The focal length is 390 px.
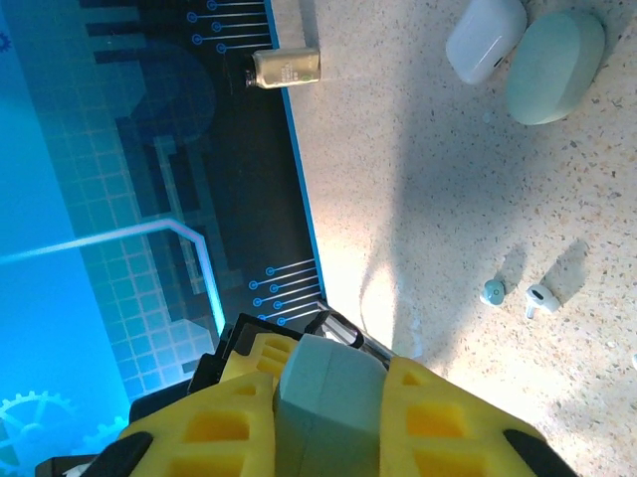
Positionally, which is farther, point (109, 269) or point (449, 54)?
point (109, 269)

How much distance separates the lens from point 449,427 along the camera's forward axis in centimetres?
7.2

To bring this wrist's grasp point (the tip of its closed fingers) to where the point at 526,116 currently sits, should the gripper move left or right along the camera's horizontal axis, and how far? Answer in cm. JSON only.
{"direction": "right", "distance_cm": 12.2}

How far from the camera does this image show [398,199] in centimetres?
43.4

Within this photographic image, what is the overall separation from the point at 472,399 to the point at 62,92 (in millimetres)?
771

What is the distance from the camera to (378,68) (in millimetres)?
408

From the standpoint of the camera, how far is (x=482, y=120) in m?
0.296

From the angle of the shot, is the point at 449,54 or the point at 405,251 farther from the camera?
the point at 405,251

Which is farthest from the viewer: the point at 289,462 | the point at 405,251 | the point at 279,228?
the point at 279,228

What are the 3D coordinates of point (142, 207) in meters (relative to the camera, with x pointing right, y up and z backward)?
(-0.318, 0.063, -0.696)

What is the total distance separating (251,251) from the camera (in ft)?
2.546

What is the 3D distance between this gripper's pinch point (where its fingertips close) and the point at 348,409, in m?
0.018

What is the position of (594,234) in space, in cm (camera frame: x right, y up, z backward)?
(16.7, 0.5, -23.5)

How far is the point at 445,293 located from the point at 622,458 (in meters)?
0.182

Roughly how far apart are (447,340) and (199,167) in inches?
20.97

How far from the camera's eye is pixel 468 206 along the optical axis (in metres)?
0.333

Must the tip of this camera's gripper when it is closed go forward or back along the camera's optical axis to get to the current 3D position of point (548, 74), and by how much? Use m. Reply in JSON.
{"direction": "forward", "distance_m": 0.118}

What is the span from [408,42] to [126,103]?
0.523 meters

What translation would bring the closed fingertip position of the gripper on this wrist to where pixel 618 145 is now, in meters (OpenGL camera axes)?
(0.162, 0.088, -0.118)

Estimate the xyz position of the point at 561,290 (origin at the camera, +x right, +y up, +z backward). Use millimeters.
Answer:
(166, -33, -266)

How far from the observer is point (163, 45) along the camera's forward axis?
676 millimetres

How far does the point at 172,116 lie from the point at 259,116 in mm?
158

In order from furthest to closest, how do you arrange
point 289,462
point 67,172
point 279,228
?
point 279,228
point 67,172
point 289,462

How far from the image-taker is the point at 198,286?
747mm

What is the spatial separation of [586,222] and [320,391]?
0.764ft

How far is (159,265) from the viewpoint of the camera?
0.718 meters

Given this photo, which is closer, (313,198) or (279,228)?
(313,198)
